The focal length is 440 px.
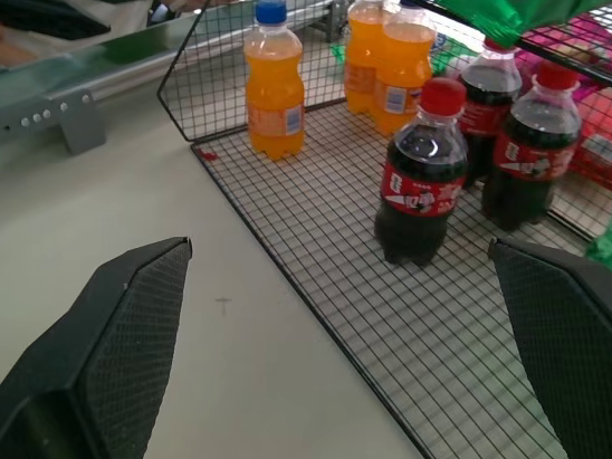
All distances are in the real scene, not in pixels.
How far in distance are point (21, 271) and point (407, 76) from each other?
417mm

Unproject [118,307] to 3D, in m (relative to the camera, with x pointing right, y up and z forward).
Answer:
(-0.029, -0.012, 0.068)

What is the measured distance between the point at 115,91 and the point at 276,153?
0.653ft

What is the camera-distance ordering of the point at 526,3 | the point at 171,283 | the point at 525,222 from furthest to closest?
the point at 525,222 → the point at 526,3 → the point at 171,283

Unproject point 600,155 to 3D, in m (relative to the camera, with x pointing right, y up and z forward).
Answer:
(0.300, 0.075, 0.442)

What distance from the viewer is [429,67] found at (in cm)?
48.0

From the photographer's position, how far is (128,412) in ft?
0.225

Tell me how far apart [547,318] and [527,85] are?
37.3 cm

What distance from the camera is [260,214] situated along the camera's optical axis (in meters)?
0.430

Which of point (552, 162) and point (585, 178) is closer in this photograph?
point (552, 162)

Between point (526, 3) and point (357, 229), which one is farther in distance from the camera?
point (357, 229)

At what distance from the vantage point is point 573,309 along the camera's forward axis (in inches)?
2.82

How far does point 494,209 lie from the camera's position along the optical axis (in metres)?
0.412

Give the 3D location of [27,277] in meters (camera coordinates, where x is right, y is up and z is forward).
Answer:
(-0.235, -0.041, 0.370)

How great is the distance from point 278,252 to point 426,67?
0.263 metres

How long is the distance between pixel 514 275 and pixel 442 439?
0.235m

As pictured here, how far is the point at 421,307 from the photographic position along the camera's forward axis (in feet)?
1.172

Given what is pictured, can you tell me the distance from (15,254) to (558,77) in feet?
1.539

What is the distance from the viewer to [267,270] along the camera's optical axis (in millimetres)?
381

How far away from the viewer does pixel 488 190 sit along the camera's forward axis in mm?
408

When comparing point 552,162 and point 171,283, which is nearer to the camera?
point 171,283

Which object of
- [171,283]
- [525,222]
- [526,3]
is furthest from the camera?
[525,222]

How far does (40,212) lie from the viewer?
427 mm
